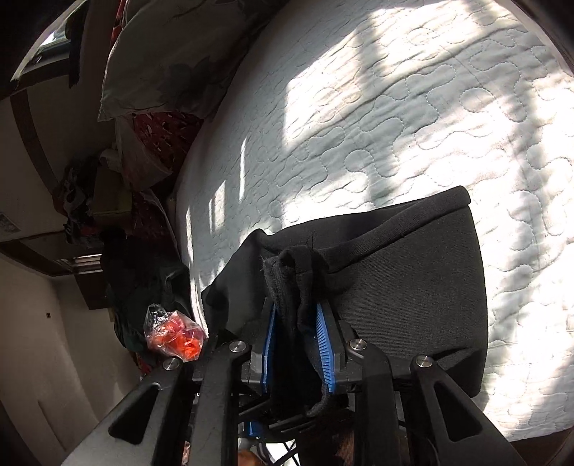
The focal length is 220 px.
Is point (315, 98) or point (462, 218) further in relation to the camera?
point (315, 98)

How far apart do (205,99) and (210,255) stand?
1.027 feet

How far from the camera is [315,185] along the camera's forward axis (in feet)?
0.567

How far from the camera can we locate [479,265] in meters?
0.083

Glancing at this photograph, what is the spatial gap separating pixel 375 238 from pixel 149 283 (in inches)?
29.71

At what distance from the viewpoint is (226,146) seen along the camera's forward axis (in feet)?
1.024

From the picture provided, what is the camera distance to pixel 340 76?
0.437 ft

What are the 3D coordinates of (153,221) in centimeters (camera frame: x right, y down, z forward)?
(-63.2, -11.0, 85.5)

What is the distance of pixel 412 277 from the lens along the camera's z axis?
10.8cm

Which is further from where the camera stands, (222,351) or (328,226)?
(328,226)

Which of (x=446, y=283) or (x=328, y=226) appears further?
(x=328, y=226)

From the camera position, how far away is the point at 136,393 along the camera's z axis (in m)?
0.048

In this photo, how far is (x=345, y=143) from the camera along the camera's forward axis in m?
0.145

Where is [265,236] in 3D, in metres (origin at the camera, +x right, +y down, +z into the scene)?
(-0.025, -0.008, 0.198)

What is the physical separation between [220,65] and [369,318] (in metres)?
0.429

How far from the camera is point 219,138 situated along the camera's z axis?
0.338 m

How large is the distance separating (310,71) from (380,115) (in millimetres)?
91

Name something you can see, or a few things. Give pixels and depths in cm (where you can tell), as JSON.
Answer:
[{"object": "white quilted bed", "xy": [394, 107], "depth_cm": 11.0}, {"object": "pants", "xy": [412, 280], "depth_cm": 10.8}, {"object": "floral grey pillow", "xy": [161, 53]}]
